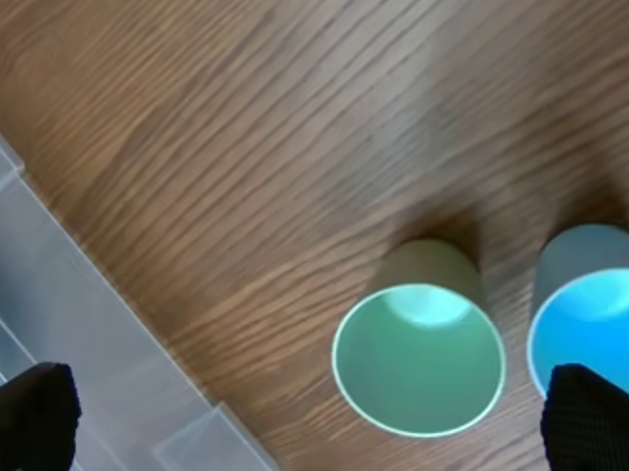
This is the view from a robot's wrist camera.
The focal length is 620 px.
[request] Is the mint cup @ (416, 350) to the left of the tool center point of the end effector? True or false?
[reply] False.
[request] Will the fingertips go beyond the mint cup if the gripper is pushed forward 24 cm? True or false?
[reply] True.
